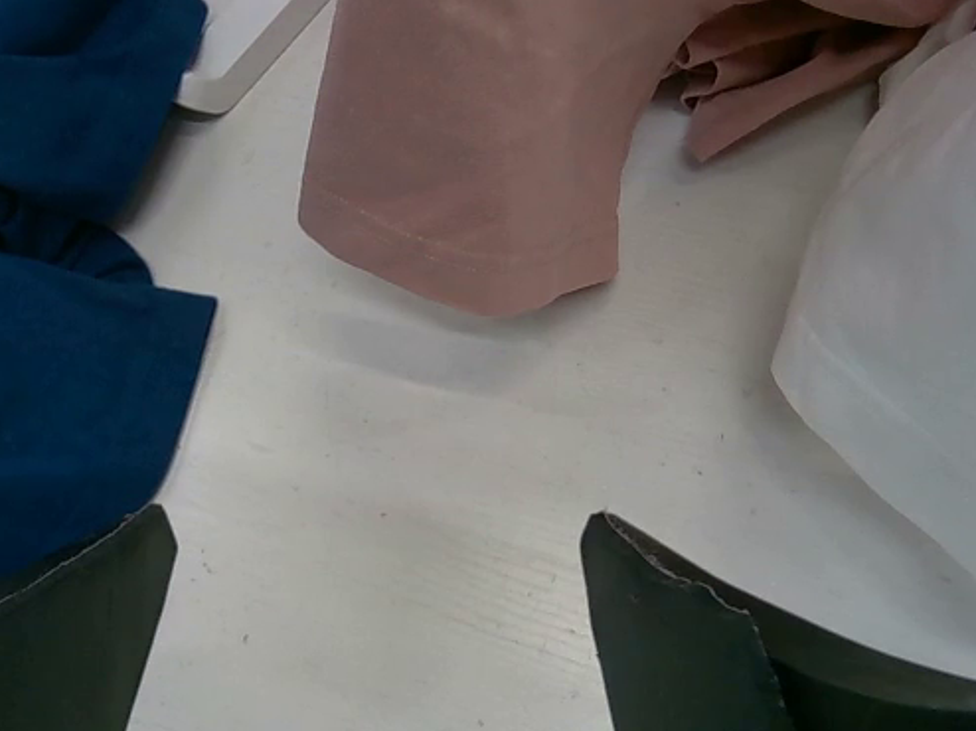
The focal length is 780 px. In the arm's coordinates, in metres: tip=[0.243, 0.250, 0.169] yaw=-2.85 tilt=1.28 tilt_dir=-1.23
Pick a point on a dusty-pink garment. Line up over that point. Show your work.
Dusty-pink garment: pixel (488, 87)
Where the gripper would land: (463, 644)
Gap right in the picture ≈ 0.025 m
Gap up in the picture ≈ 0.119 m
Picture right, in the arm's axes = (cos(yaw), sin(yaw)) = (cos(-2.85), sin(-2.85)) = (-0.958, -0.287)
Picture up, in the arm's axes = (-sin(yaw), cos(yaw)) = (0.287, -0.958)
Move = gap right × picture right + gap up × picture up = 0.025 × (-0.958, -0.287) + 0.119 × (0.287, -0.958) = (0.010, -0.121) m
Goal = tip + move = (0.243, 0.250) + (0.010, -0.121) = (0.253, 0.129) m
Distance to move = √(0.010² + (-0.121)²) = 0.121 m
Lined up before moving (within 0.02 m)? 0.121 ≥ 0.02, so no
